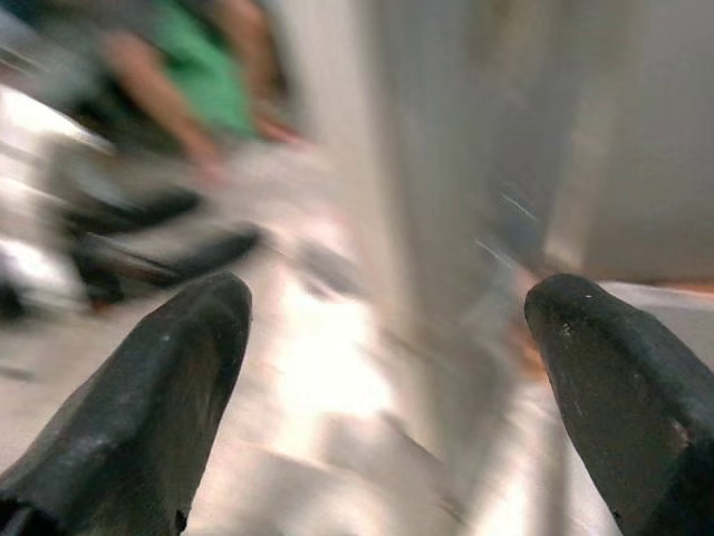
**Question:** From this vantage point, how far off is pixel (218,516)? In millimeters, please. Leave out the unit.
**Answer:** 870

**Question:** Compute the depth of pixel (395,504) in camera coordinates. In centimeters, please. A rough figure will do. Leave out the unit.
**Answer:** 84

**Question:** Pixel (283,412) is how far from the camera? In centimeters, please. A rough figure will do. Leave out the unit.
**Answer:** 98

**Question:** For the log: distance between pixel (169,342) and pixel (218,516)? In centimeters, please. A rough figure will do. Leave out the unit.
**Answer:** 96

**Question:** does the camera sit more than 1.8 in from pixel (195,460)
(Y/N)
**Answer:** Y

